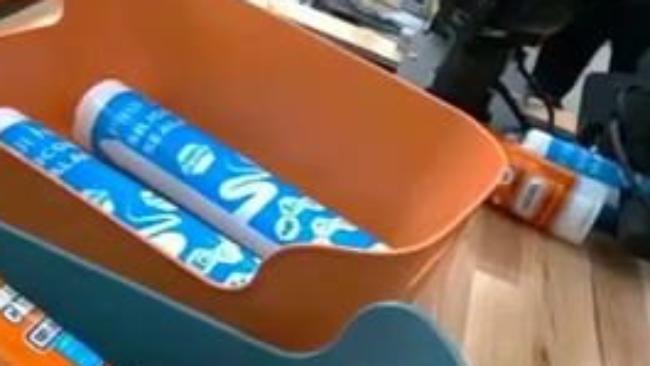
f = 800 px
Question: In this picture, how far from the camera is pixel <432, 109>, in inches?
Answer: 18.9 in

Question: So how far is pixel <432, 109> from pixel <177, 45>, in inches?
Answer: 7.0 in

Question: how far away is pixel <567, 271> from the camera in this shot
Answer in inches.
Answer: 24.2 in

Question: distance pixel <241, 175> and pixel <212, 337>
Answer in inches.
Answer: 6.9 in

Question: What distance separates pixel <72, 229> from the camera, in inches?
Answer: 13.4 in

